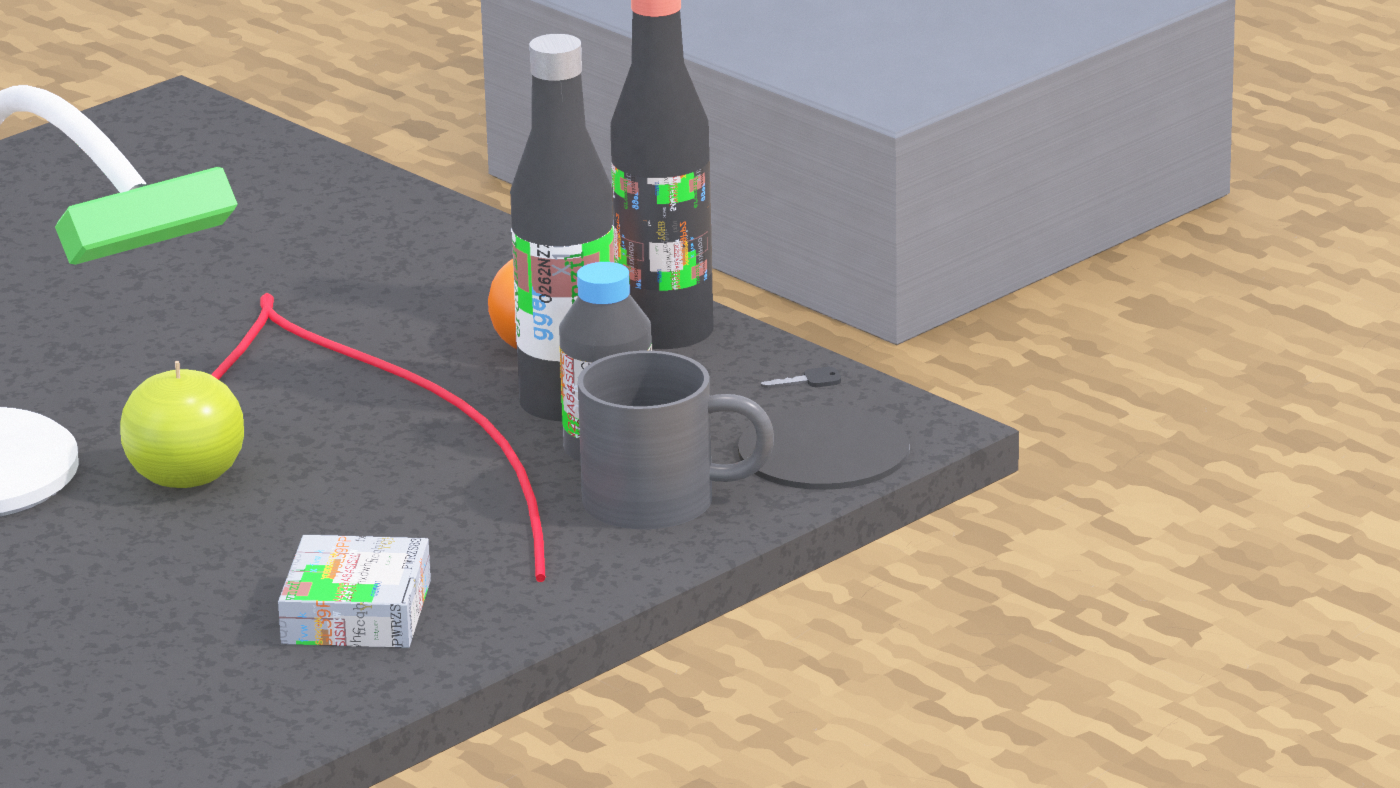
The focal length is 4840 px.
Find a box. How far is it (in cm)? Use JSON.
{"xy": [354, 591], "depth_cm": 264.6}
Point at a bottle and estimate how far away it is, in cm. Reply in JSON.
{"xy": [663, 182], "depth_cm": 292.3}
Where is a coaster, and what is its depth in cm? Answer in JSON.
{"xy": [829, 447], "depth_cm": 284.0}
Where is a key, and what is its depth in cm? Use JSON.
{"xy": [810, 378], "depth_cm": 292.5}
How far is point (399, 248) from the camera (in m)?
3.115
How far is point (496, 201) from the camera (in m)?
4.719
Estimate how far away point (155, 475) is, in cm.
279.8
